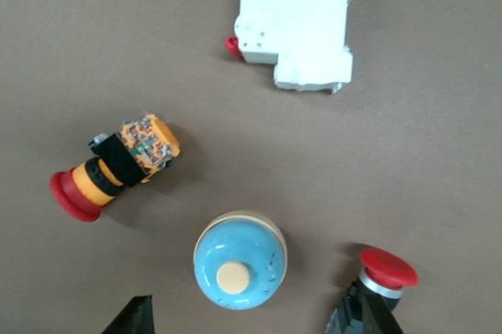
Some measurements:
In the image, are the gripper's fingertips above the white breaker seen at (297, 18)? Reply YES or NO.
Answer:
NO
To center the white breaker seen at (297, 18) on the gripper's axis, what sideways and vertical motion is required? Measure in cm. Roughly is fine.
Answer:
right: 2 centimeters / up: 14 centimeters
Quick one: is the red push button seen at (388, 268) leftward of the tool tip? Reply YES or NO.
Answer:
NO
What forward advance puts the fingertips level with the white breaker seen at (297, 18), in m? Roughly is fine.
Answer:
approximately 0.05 meters
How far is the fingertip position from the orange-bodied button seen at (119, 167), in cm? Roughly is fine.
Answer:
approximately 12 centimeters
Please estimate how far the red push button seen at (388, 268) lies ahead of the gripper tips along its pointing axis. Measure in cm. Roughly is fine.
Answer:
approximately 5 centimeters
